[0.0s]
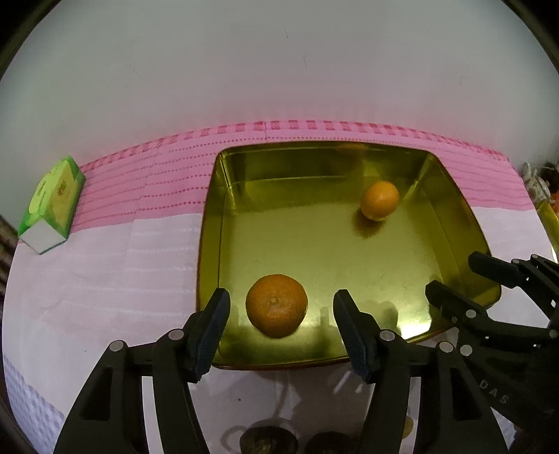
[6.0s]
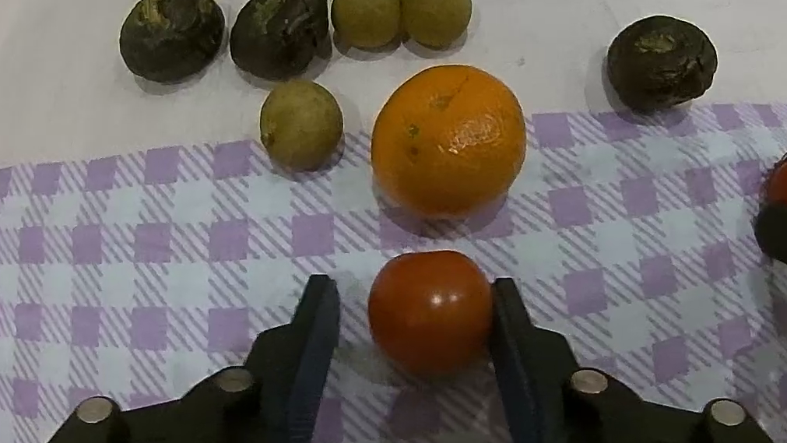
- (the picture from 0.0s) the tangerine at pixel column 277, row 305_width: 4 cm.
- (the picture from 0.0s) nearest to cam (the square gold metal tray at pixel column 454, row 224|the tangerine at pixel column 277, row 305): The tangerine.
